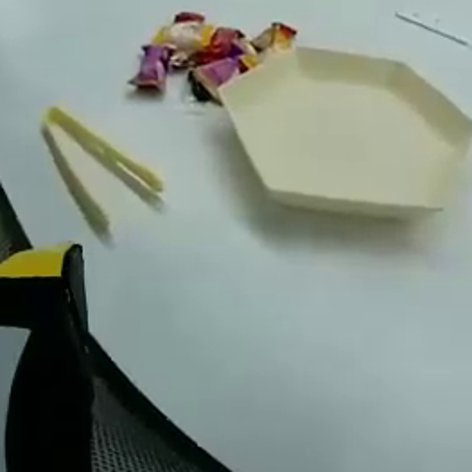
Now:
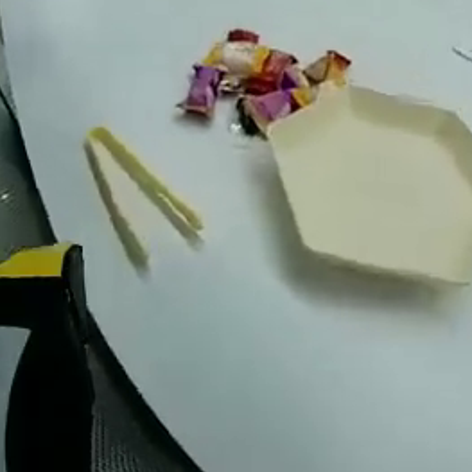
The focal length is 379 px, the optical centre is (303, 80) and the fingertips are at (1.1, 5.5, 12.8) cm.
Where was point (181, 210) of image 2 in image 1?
[140, 175]
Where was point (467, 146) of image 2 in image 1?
[420, 91]
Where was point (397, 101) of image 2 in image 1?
[344, 56]
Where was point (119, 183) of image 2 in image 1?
[75, 157]
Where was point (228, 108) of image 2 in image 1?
[180, 82]
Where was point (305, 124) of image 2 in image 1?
[256, 84]
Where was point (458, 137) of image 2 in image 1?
[410, 85]
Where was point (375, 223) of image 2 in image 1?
[336, 165]
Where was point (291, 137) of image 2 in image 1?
[244, 96]
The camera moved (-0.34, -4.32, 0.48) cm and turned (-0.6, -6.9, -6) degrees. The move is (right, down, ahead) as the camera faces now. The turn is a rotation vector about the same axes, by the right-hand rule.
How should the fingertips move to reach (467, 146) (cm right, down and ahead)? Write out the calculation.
Match in image 1: (420, 91)
Lens distortion: too large to triangulate
Estimated depth ≈ 34.0 cm
Right of the camera ≈ 15.9 cm
Down from the camera ≈ 6.4 cm
From the fingertips = (right, down, depth) - fingertips = (15.9, 6.4, 34.0) - (1.1, 5.5, 12.8) = (14.8, 0.9, 21.2) cm
Is that point where the fingertips would close? no
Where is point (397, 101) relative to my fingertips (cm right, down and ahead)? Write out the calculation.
Match in image 1: (344, 56)
Lens distortion: small
Without the rotation = (344, 56) rotated by (0.6, 6.9, 6) degrees = (394, 58)
Disparity in y = 58 - 101 = -43 px
Pixels from centre = 58 - 80 = -22 px
Depth = (focal length × move down - pixels from centre × move ahead) / disparity = (379 × (-4.32) - (-22) × 0.48) / (-43) = (-1637.28 - (-10.56)) / (-43) = -1626.72 / (-43) = 37.8 cm
Right of the camera ≈ 9.6 cm
Down from the camera ≈ 2.1 cm
From the fingertips = (right, down, depth) - fingertips = (9.6, 2.1, 37.8) - (1.1, 5.5, 12.8) = (8.5, -3.4, 25.0) cm
Is that point where the fingertips would close? no
